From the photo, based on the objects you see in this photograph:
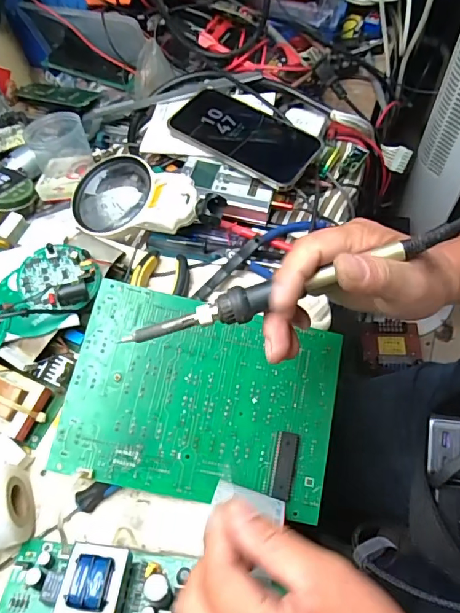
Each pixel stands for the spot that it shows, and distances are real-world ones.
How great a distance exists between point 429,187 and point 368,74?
11.35 inches

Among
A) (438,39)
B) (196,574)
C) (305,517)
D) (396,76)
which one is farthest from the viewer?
(438,39)

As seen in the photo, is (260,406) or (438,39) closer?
(260,406)

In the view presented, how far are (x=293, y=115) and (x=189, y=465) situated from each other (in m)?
0.404

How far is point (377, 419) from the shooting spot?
536mm

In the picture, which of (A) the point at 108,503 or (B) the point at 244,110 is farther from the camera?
(B) the point at 244,110

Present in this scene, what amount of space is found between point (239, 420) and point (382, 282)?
186 millimetres

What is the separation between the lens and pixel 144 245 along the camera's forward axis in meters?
0.497

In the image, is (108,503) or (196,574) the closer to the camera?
(196,574)

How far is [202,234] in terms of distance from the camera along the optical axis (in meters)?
0.489

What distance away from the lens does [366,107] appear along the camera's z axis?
1.940 ft

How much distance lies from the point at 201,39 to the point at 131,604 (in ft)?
1.871

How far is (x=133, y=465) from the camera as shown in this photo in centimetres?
36.4

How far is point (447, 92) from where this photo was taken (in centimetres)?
73.1

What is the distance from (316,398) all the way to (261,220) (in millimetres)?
195

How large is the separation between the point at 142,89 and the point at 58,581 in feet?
1.691

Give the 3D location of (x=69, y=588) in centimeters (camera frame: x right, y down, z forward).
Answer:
(-10.8, 18.9, 31.1)

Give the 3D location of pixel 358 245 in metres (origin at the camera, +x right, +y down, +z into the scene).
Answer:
(0.077, -0.037, 0.280)

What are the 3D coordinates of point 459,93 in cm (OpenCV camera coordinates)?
(34.9, -32.5, 70.8)

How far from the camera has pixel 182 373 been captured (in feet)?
1.281

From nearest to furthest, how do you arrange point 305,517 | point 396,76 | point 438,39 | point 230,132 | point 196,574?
point 196,574, point 305,517, point 230,132, point 396,76, point 438,39

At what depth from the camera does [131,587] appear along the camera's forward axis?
1.131 feet

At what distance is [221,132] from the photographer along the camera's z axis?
506 millimetres
